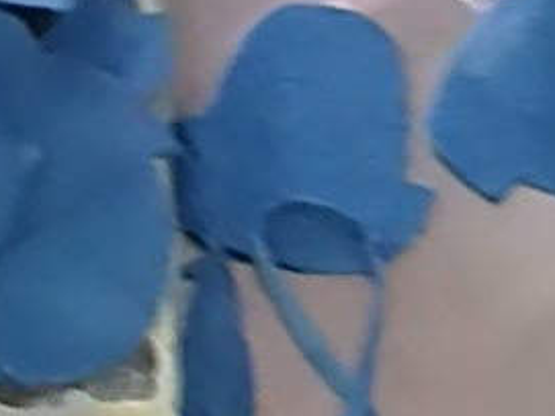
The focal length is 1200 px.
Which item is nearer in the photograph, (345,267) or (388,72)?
(345,267)

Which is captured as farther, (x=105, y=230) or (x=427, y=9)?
(x=427, y=9)

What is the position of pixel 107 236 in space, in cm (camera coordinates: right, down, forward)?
(-7.3, 1.2, 51.1)

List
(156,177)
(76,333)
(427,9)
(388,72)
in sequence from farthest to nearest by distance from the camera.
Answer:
1. (427,9)
2. (388,72)
3. (156,177)
4. (76,333)

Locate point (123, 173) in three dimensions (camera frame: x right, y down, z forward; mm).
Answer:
(-68, -15, 528)

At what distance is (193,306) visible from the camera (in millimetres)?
541

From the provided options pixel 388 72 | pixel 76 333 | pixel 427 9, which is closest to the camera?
pixel 76 333

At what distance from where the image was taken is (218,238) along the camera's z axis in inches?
21.90

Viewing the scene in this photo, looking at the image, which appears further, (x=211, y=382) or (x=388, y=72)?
(x=388, y=72)

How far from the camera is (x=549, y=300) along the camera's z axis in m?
0.941

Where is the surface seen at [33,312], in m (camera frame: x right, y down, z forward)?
(-0.101, 0.043, 0.491)

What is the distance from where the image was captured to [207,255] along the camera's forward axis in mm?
553

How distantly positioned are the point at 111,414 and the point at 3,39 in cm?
16.9

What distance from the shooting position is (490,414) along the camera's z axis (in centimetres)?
94.8

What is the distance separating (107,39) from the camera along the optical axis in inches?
22.82

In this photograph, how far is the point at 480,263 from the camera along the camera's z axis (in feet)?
3.047

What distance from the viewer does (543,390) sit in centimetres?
95.1

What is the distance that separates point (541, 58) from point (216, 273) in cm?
19.6

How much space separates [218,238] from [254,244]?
1.8 cm

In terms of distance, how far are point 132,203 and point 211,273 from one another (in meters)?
0.053

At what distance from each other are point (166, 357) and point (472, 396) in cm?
49.8

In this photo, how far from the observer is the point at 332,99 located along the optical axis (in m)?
0.608

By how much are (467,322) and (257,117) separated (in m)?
0.401
